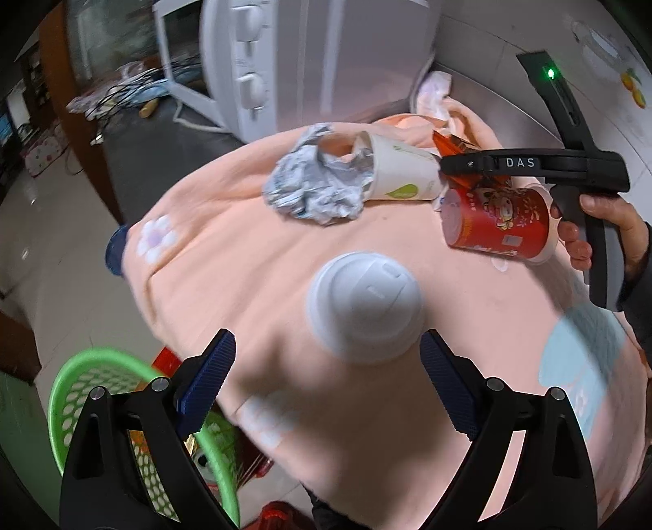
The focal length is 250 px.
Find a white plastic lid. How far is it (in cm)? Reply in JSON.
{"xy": [365, 312], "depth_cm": 17.2}
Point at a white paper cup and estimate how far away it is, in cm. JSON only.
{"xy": [401, 173], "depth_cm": 20.6}
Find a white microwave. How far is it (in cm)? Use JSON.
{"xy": [285, 60], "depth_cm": 15.7}
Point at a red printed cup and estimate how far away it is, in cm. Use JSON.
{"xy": [495, 224], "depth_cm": 18.4}
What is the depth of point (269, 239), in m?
0.211
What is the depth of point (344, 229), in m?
0.223
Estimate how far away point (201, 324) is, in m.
0.168
